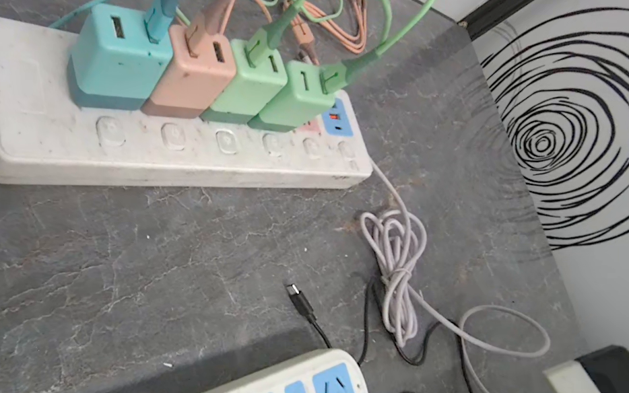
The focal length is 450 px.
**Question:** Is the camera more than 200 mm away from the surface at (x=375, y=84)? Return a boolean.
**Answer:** true

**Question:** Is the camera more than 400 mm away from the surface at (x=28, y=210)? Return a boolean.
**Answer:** false

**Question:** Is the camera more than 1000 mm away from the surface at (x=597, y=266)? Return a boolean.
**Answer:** false

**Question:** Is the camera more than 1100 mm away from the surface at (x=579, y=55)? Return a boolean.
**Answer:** false

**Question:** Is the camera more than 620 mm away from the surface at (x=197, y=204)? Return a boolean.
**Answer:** false

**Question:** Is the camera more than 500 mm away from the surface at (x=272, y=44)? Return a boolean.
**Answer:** false

